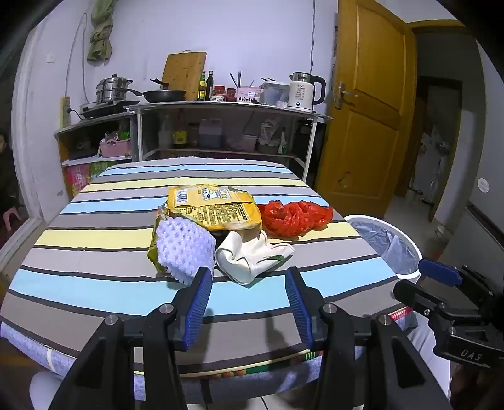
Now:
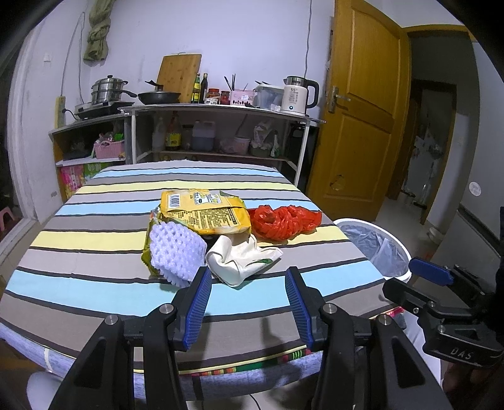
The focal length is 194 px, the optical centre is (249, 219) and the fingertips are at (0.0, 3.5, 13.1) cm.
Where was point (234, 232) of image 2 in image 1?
[244, 228]
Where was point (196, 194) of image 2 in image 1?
[204, 189]
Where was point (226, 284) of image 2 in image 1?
[236, 281]
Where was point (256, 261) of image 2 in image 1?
[267, 258]
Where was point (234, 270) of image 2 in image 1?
[245, 267]
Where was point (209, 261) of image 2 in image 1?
[218, 258]
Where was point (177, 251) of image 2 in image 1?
[185, 248]
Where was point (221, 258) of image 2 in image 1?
[231, 254]
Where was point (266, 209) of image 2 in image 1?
[277, 204]
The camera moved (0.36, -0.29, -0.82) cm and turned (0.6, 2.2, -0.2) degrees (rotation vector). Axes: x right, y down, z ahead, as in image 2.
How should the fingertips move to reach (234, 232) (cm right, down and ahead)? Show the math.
Same point in image 1: (244, 228)
Lens distortion: small
Corrected for the turn = (244, 228) rotated by (-0.6, -2.2, 0.2) degrees = (236, 230)
Parallax in x = 236 − 234 = 2 px, too small to triangulate
Depth ≈ 23.2 cm
Right of the camera = (x − centre x) × depth / focal length = (234 − 249) × 23.2 / 194 = -1.8 cm
Down from the camera = (y − centre y) × depth / focal length = (232 − 219) × 23.2 / 194 = 1.6 cm
Offset = (right, down, depth) − fingertips = (-1.8, 1.6, 23.2) − (0.0, 3.5, 13.1) = (-1.8, -1.9, 10.1) cm
Would the fingertips close on that exact spot? no
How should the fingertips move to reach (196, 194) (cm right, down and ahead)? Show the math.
Same point in image 1: (204, 189)
Lens distortion: small
Corrected for the turn = (204, 189) rotated by (-0.6, -2.2, 0.2) degrees = (196, 191)
Parallax in y = 191 − 194 = -3 px, too small to triangulate
Depth ≈ 28.4 cm
Right of the camera ≈ -8.1 cm
Down from the camera ≈ -3.9 cm
Offset = (right, down, depth) − fingertips = (-8.1, -3.9, 28.4) − (0.0, 3.5, 13.1) = (-8.1, -7.4, 15.3) cm
Would the fingertips close on that exact spot? no
